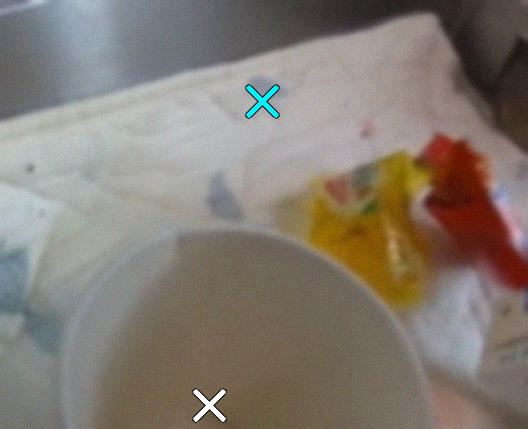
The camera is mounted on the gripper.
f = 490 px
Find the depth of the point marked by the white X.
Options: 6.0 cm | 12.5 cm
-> 12.5 cm
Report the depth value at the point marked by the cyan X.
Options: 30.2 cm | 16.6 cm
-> 30.2 cm
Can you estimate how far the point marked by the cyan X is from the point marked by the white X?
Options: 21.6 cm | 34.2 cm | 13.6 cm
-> 21.6 cm
